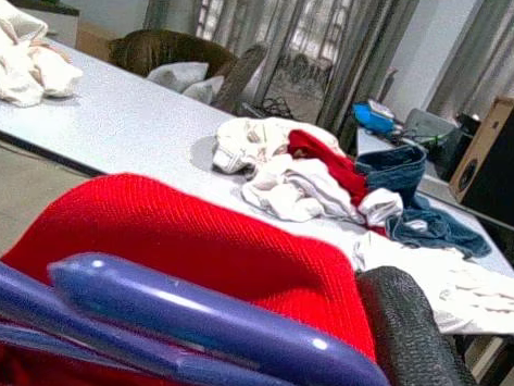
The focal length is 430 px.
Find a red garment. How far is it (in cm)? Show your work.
Location: (305, 146)
Edges: (290, 132), (365, 193)
Size in the image = sqrt((365 - 290)^2 + (193 - 132)^2) = 97 px
True size: about 19.0 cm
Distance = focal length * true size / size in the image = 430 * 19.0 / 97 = 84.2 cm
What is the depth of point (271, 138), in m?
0.890
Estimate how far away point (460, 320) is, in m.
0.686
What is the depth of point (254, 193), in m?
0.766
